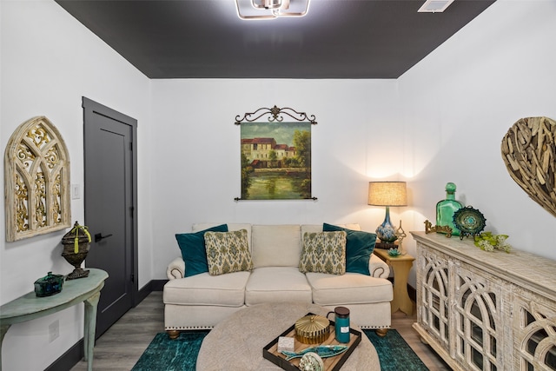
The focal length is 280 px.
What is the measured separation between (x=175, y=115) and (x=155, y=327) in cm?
245

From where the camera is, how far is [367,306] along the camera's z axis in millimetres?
2605

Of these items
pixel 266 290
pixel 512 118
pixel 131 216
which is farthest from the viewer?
pixel 131 216

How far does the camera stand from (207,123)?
3656 millimetres

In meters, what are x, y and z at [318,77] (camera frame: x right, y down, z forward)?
(0.51, -1.37, 3.61)

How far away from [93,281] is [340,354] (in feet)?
5.64

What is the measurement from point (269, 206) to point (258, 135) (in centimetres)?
92

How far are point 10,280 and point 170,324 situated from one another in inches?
50.1

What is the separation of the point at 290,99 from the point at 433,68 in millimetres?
1624

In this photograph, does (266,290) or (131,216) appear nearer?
(266,290)

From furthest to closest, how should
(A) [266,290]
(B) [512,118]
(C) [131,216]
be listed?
(C) [131,216], (A) [266,290], (B) [512,118]

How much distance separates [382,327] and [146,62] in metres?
3.61

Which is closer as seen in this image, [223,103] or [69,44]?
[69,44]

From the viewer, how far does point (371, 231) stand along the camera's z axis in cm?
372

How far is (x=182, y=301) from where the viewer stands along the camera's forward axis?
2.56 m

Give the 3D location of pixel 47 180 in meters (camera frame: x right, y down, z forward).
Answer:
(-1.61, -0.04, 1.99)

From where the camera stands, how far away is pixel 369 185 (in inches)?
136

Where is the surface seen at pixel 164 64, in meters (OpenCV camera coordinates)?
(-1.26, -1.34, 3.17)

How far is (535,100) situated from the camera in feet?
5.96

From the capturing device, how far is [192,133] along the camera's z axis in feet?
12.0

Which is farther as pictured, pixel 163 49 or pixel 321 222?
pixel 321 222

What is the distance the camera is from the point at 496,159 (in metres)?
2.13

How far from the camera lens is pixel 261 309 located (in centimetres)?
216
